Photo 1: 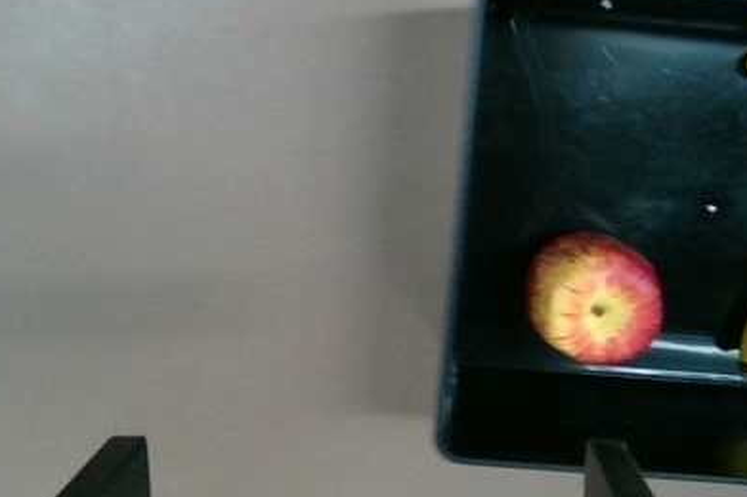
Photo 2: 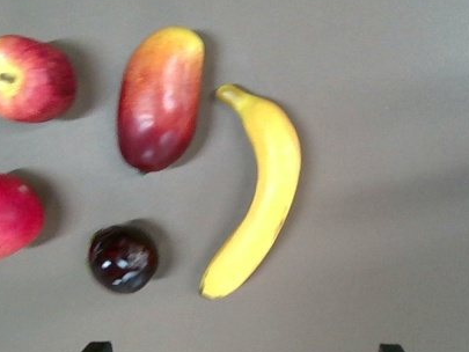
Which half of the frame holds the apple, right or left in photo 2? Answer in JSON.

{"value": "left"}

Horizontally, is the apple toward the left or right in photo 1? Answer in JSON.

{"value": "right"}

